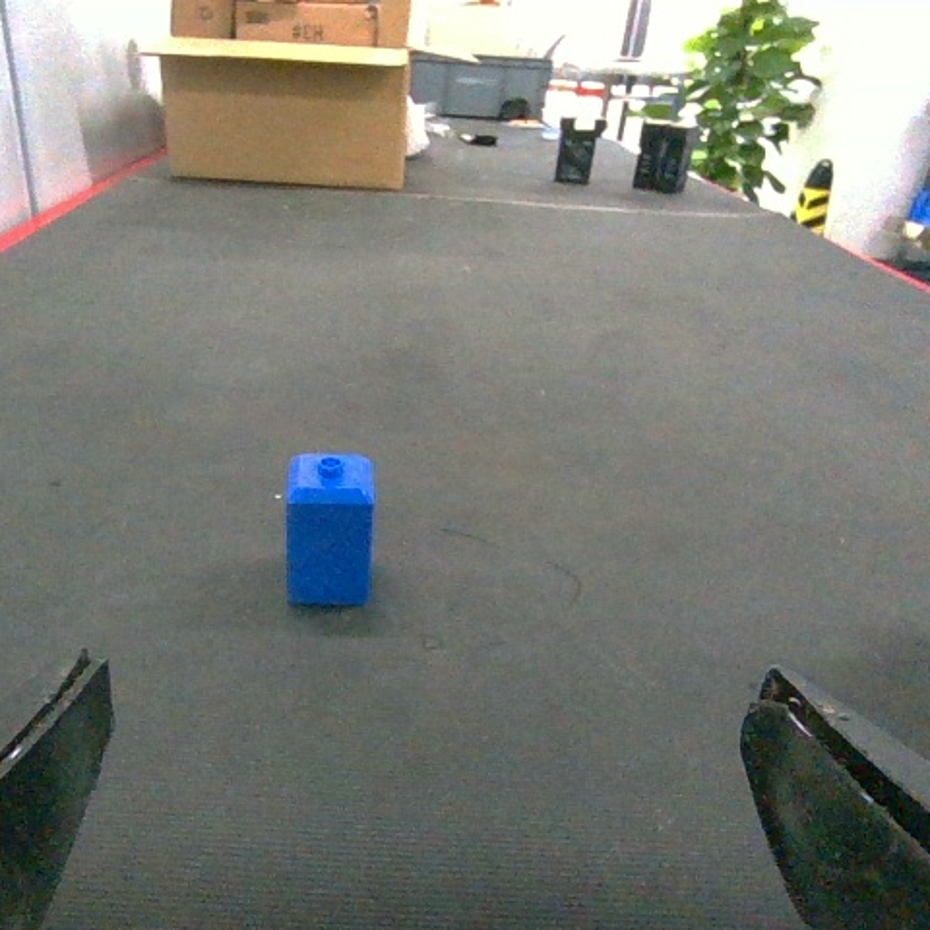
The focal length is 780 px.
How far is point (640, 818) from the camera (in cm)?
32.7
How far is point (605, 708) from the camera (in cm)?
37.5
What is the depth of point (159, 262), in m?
1.000
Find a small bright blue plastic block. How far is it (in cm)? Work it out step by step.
Position in the image: (330, 529)
Edges: (329, 454), (329, 605)
Size in pixels = 605 - 454 = 151 px
Actual size ~ 8.3 cm
Distance = focal length * actual size / size in pixels = 780 * 8.3 / 151 = 42.9 cm
